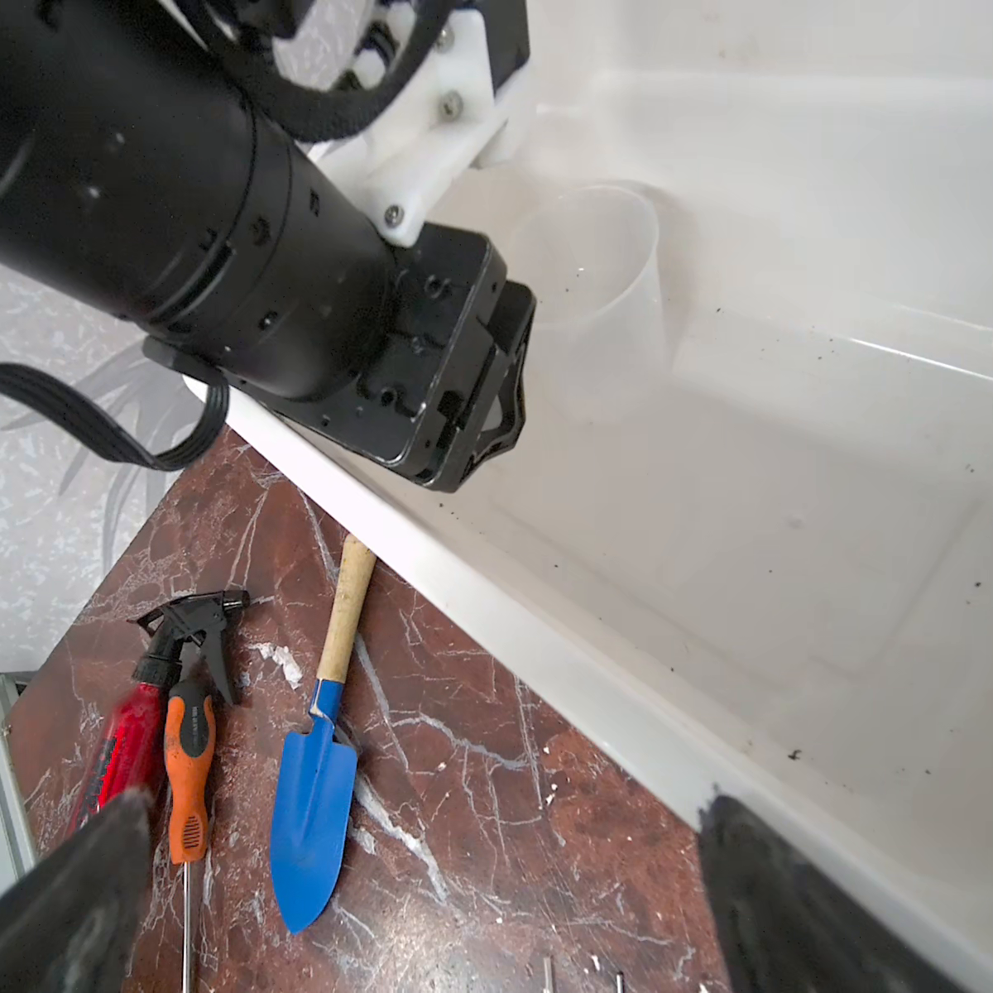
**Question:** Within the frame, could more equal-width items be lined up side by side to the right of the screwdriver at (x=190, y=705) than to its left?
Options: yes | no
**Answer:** yes

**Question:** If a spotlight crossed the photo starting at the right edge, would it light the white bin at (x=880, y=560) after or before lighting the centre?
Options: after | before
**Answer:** before

